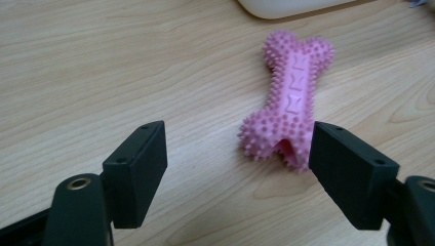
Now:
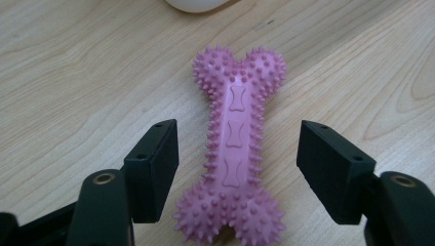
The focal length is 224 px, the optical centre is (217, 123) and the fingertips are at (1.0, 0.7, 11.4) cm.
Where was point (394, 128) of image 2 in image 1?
[414, 118]
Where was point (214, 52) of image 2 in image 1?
[284, 33]
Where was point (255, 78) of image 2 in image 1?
[313, 53]
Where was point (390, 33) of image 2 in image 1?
[409, 59]
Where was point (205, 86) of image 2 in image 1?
[273, 54]
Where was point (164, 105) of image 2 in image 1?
[232, 69]
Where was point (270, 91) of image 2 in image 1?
[321, 67]
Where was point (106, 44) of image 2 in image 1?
[191, 25]
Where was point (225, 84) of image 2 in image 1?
[289, 53]
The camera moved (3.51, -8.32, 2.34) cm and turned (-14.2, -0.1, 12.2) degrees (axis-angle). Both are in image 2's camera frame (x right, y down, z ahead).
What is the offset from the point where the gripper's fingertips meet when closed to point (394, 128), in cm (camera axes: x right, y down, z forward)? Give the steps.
In image 1: (414, 118)
Lens distortion: small
With the camera's turn undone = (414, 118) rotated by (14.2, 0.1, -12.2) degrees = (415, 16)
Shift in y = 16 - 128 = -112 px
Pixels from centre = 16 - 123 = -107 px
Depth = (focal length * move down - pixels from centre * move ahead) / shift = (224 * (-8.32) - (-107) * 2.34) / (-112) = (-1863.68 - (-250.38)) / (-112) = -1613.3 / (-112) = 14.4 cm
Right of the camera = (x - centre x) * depth / focal length = (394 - 217) * 14.4 / 224 = 11.4 cm
Down from the camera = (y - centre y) * depth / focal length = (128 - 123) * 14.4 / 224 = 0.3 cm
Offset = (right, down, depth) - fingertips = (11.4, 0.3, 14.4) - (1.0, 0.7, 11.4) = (10.4, -0.4, 3.0) cm
Between the fingers? no
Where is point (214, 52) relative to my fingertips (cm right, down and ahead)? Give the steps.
In image 1: (284, 33)
Lens distortion: small
With the camera's turn undone = (284, 33) rotated by (14.2, 0.1, -12.2) degrees = (265, -55)
Shift in y = -55 - 52 = -107 px
Pixels from centre = -55 - 123 = -178 px
Depth = (focal length * move down - pixels from centre * move ahead) / shift = (224 * (-8.32) - (-178) * 2.34) / (-107) = (-1863.68 - (-416.52)) / (-107) = -1447.16 / (-107) = 13.5 cm
Right of the camera = (x - centre x) * depth / focal length = (214 - 217) * 13.5 / 224 = -0.2 cm
Down from the camera = (y - centre y) * depth / focal length = (52 - 123) * 13.5 / 224 = -4.3 cm
Offset = (right, down, depth) - fingertips = (-0.2, -4.3, 13.5) - (1.0, 0.7, 11.4) = (-1.2, -5.0, 2.1) cm
Between the fingers? no
